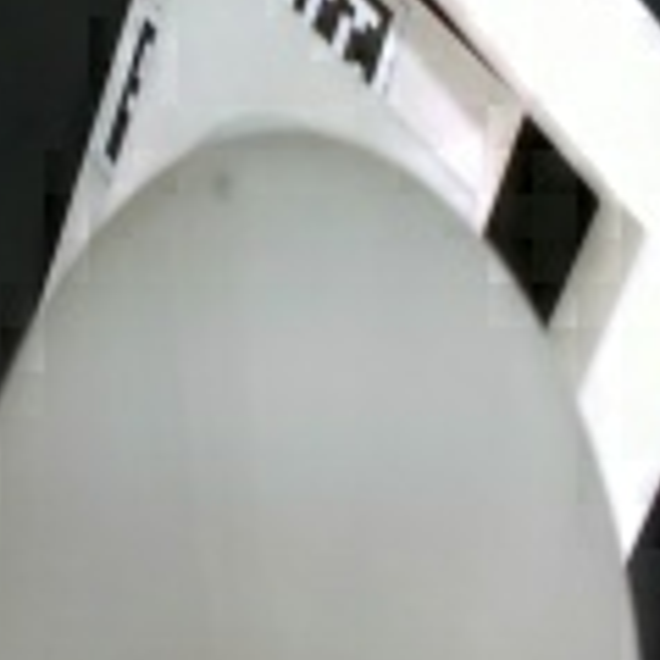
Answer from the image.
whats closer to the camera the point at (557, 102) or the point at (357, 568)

point at (357, 568)

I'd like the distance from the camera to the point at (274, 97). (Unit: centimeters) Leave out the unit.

14.4

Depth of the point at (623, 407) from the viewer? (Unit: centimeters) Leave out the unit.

18.5

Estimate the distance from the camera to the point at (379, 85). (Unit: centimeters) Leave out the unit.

18.9

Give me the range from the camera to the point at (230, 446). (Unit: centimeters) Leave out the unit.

6.6

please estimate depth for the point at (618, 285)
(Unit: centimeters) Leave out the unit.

18.6

